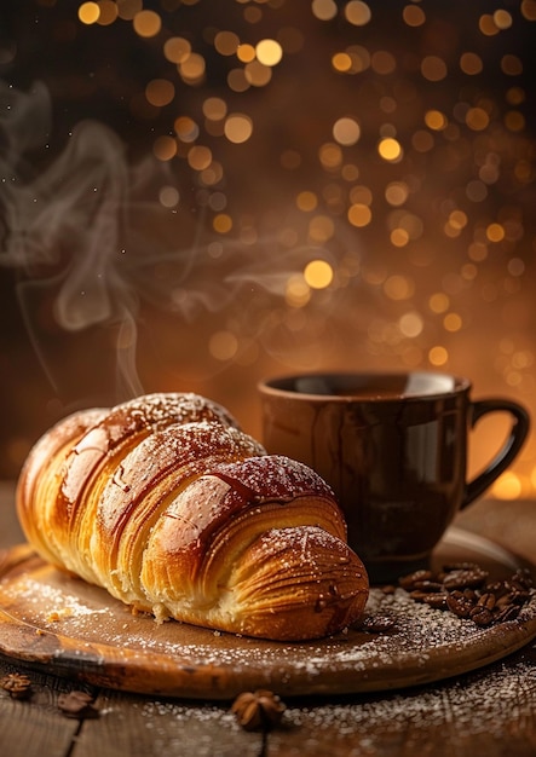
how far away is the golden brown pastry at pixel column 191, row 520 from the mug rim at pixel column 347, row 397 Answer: About 10.3 cm apart.
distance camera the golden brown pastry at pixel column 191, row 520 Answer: Approximately 56.1 cm.
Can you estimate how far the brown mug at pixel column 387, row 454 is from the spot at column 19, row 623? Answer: They're about 15.8 cm apart.
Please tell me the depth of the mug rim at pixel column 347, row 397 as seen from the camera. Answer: Around 63.3 cm.
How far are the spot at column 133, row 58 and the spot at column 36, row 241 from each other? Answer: I'd say 11.4 cm.
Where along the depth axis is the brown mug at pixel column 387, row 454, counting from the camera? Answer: It's about 62.2 cm away.
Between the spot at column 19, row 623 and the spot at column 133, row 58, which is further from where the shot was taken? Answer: The spot at column 133, row 58 is the farther one.
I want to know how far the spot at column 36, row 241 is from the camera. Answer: Approximately 83.9 cm.
